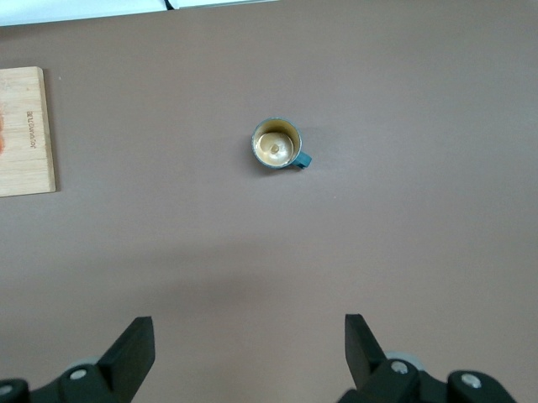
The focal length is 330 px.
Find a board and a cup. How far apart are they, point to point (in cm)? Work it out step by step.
Board: at (27, 170), depth ≈ 61.8 cm
Cup: at (277, 142), depth ≈ 62.2 cm
Difference across the image ≈ 48.4 cm
Depth difference = 62.2 - 61.8 = 0.4 cm
Total distance = sqrt(difference across the image^2 + depth difference^2) = sqrt(48.4^2 + 0.4^2) = 48.4 cm
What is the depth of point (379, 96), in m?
0.624
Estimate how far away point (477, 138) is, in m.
0.626
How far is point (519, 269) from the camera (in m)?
0.634
